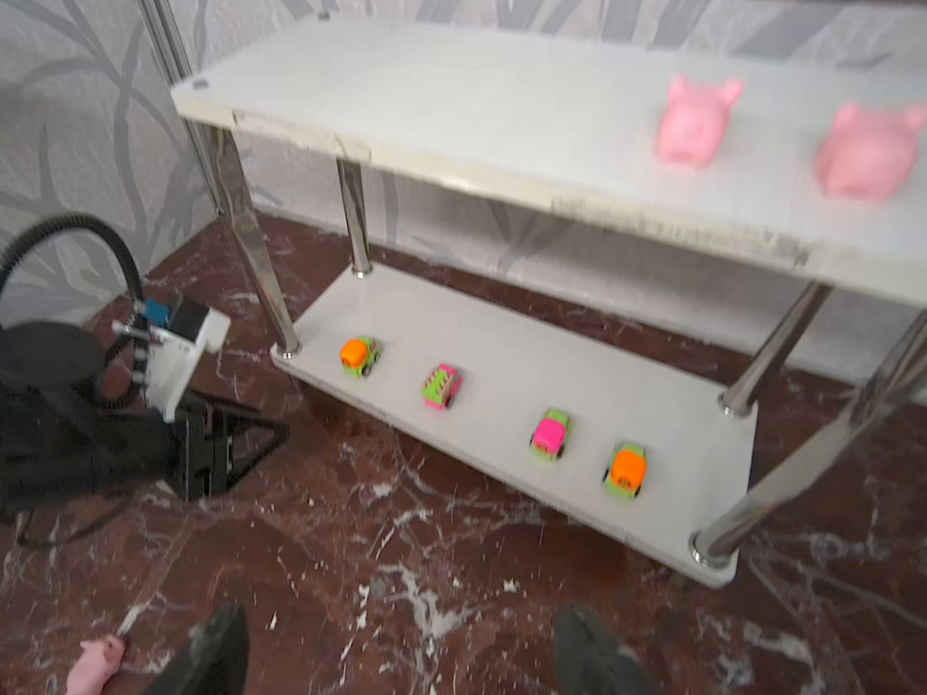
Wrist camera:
- The top tier vs the pink pig at (102,652), closer to tool tip? Format: JSON
- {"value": "top tier"}
- Quick one: gripper-relative move to the pale-pink plastic pig at (871,148), all three components, in inches? Format: JSON Use signs: + is right and down and forward.
- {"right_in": 8.1, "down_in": -2.8, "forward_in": 6.0}
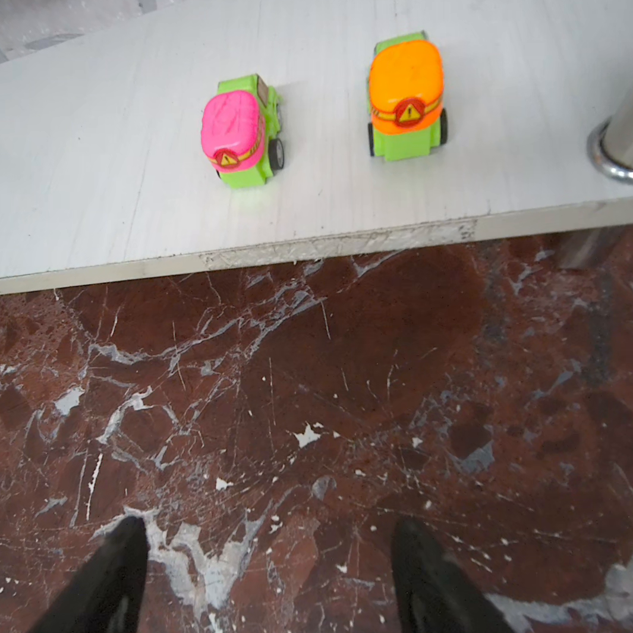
- Quick one: gripper-relative move to the orange-topped car at (407,126), all three components, in inches? Format: JSON Positive means right and down and forward.
- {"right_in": 2.2, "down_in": -3.0, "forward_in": 3.8}
